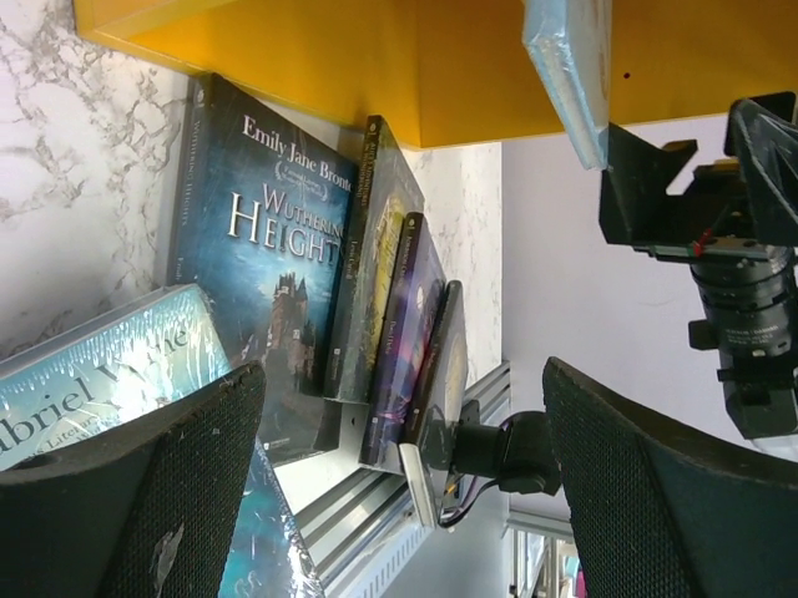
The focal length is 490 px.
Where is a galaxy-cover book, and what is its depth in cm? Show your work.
Location: (417, 289)
Endpoints: (381, 468), (428, 230)
Apparent span = sqrt((428 - 381)**2 + (468 - 230)**2) = 243 px
Real span ~ 21.0 cm
Distance = focal length * real span / apparent span = 490 * 21.0 / 243 = 42.3 cm
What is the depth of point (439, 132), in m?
0.487
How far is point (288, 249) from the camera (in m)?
0.306
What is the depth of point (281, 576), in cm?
26.5
